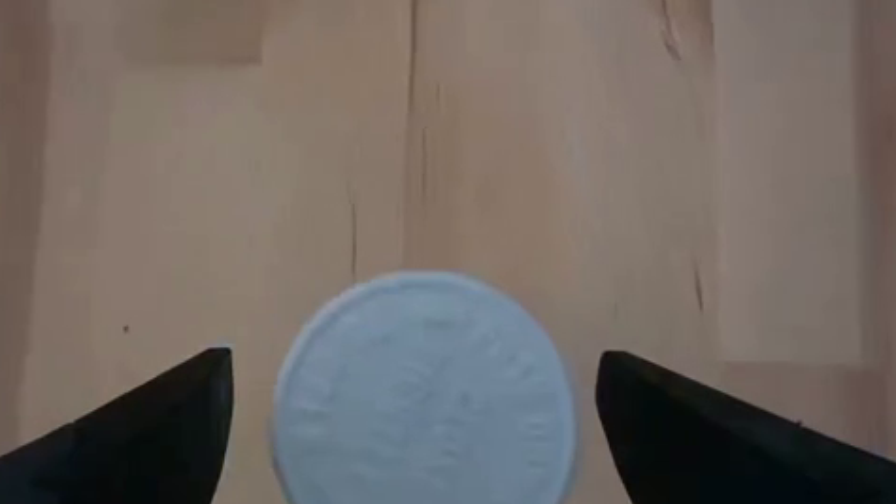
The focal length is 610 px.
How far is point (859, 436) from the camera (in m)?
0.17
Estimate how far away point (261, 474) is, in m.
0.18
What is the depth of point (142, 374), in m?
0.18
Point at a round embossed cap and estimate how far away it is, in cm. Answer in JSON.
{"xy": [425, 433], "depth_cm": 8.4}
